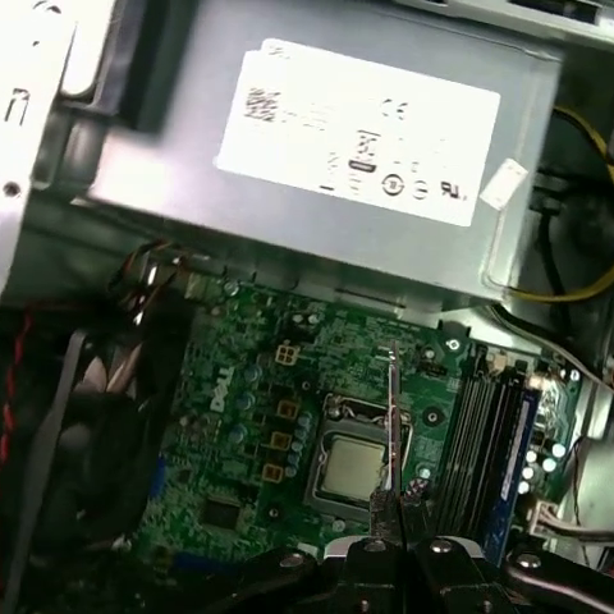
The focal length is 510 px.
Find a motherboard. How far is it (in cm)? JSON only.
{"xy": [253, 424], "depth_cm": 29.1}
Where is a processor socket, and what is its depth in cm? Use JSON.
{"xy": [348, 467], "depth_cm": 28.4}
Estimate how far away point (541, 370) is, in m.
0.292
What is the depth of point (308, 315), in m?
0.292
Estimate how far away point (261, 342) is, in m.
0.292
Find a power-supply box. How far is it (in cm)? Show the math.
Location: (330, 166)
Edge pixels: (167, 96), (528, 186)
Size in pixels = √((528 − 167)² + (186 − 96)²) = 372 px
Real size ≈ 11.3 cm
Depth = focal length × real size / size in pixels = 510 × 11.3 / 372 = 15.5 cm
